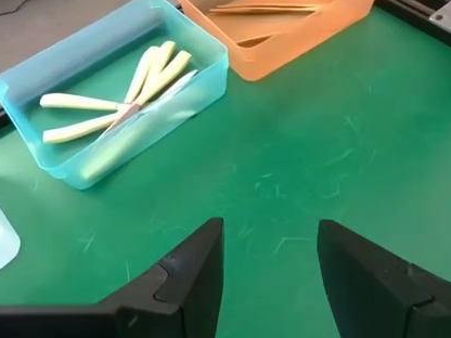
How far do the fingertips need to slide left or right to match up with the teal tray at [95, 159]?
[1] left: 176 mm
[2] right: 176 mm
1
Along the line the hand is pointing, how far ahead of the fingertips does the teal tray at [95, 159] lie?
[1] 1147 mm
[2] 572 mm
[3] 285 mm
[4] 142 mm
3
